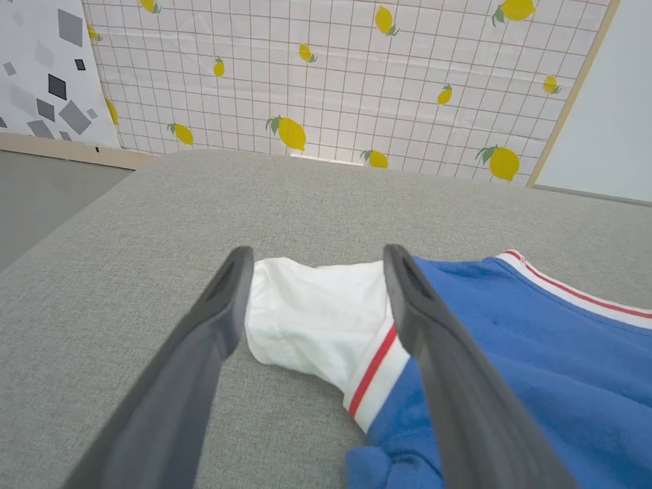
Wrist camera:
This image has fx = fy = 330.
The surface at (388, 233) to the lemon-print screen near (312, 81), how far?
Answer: They're about 630 mm apart.
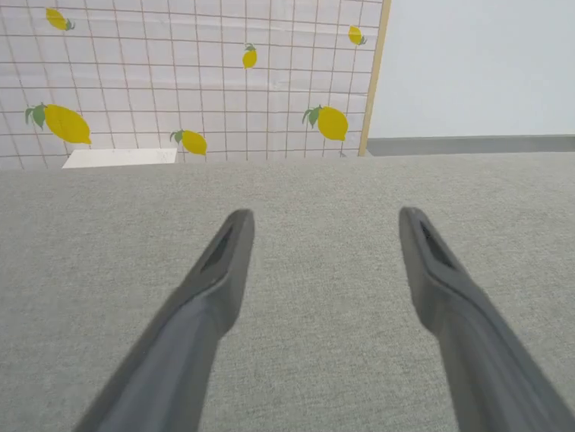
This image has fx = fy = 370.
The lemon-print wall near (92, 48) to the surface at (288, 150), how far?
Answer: They're about 431 mm apart.
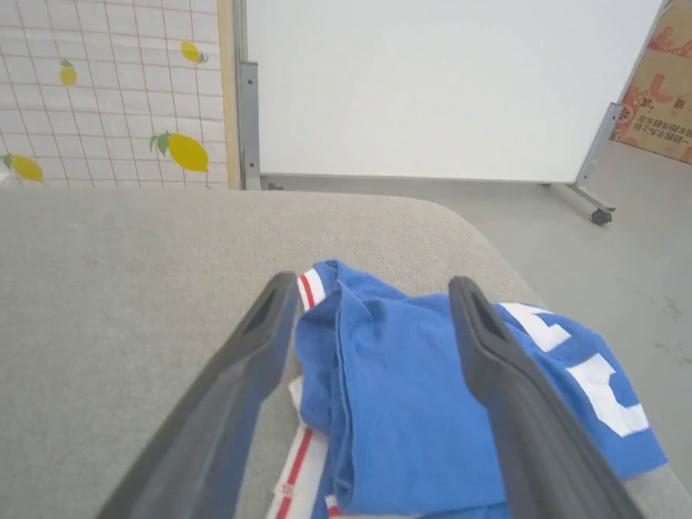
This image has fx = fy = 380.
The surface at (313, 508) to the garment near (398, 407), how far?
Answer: They're about 60 mm apart.
